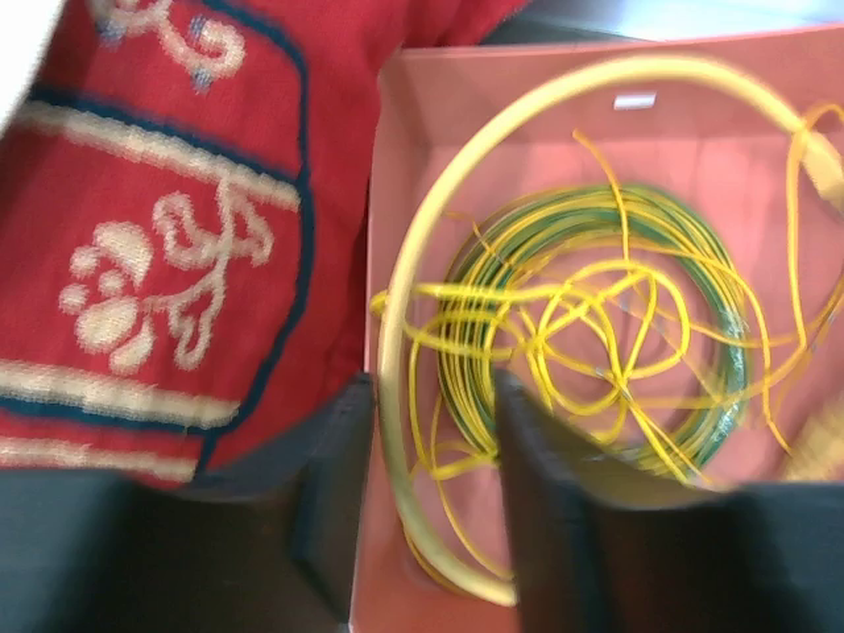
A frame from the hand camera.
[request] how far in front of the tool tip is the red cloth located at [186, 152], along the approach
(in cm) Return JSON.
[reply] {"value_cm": 1.9}
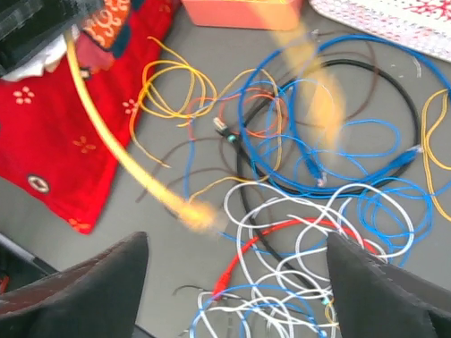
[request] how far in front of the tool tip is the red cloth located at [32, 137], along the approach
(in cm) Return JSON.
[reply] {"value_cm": 28.5}
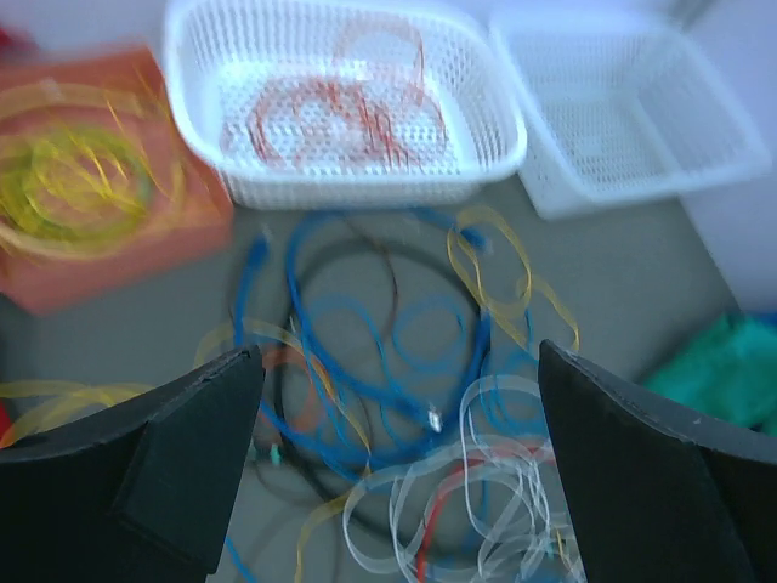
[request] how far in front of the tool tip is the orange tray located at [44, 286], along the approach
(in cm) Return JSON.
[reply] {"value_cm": 14.9}
